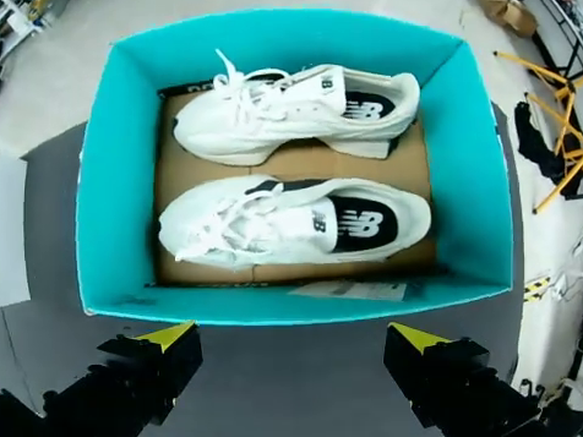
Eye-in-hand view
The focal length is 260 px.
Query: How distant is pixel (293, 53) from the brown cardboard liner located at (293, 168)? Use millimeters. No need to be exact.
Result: 150mm
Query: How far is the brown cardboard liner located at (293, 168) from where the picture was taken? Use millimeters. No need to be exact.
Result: 335mm
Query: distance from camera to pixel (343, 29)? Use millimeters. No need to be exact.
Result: 222mm
